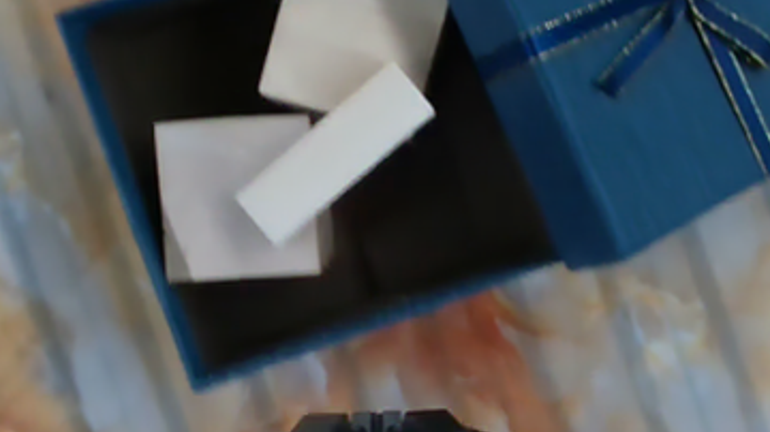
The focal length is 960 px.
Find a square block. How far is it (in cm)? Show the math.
Location: (364, 7)
Opposite edges: (279, 18), (430, 58)
Span in pixels = √((430 - 279)² + (58 - 18)²) = 156 px
Actual span ≈ 5.8 cm
Depth = focal length × actual span / span in pixels = 960 × 5.8 / 156 = 35.7 cm
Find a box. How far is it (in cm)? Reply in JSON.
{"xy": [570, 159], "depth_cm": 32.6}
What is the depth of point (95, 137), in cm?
42.6
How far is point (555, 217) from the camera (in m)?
0.342
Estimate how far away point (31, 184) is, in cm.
42.7
